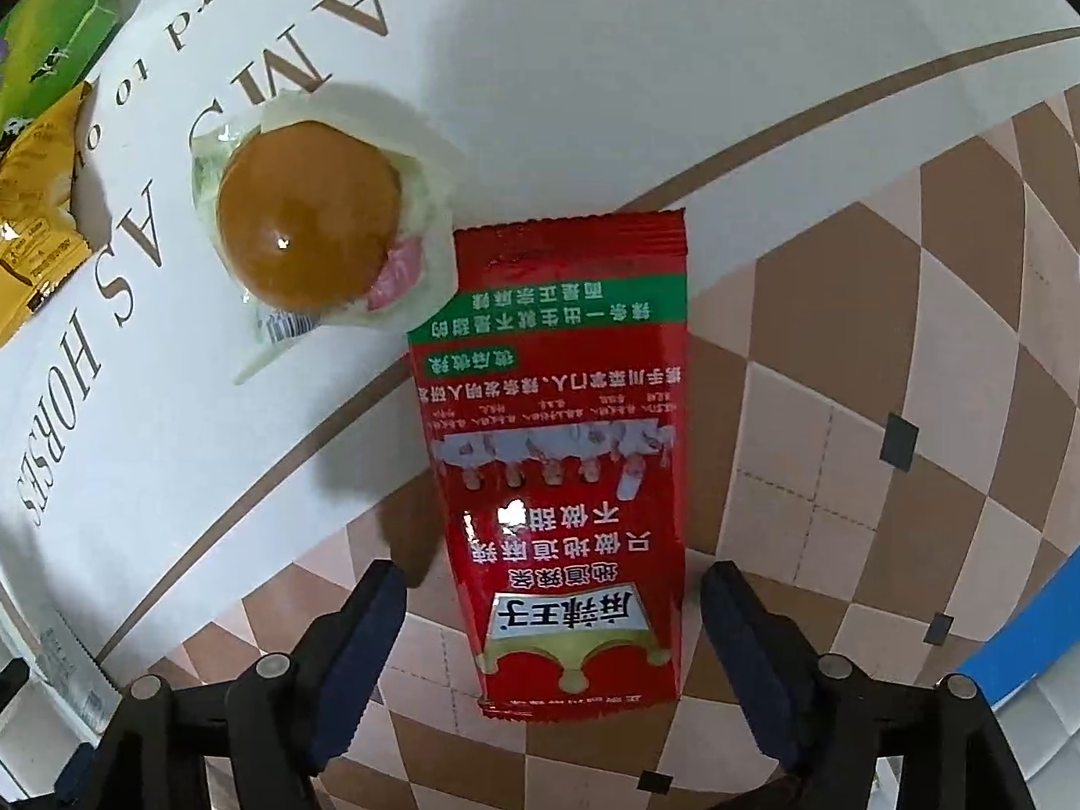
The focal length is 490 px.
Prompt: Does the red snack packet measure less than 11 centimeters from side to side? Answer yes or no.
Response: Yes

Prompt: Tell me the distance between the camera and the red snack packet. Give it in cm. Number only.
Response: 9.8

